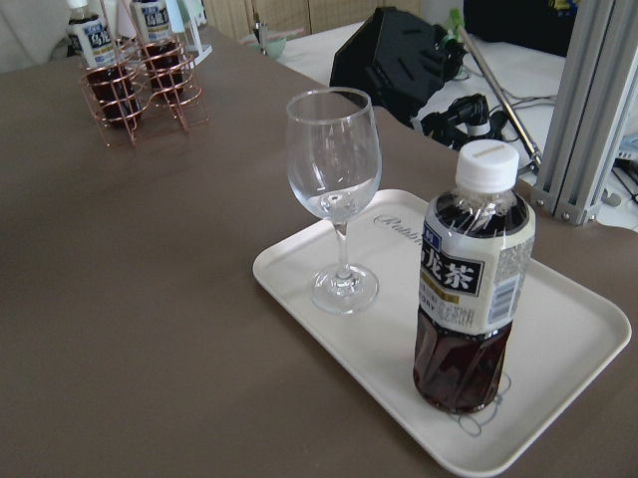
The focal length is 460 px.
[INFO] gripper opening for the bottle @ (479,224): 61 millimetres
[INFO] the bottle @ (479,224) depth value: 256 millimetres
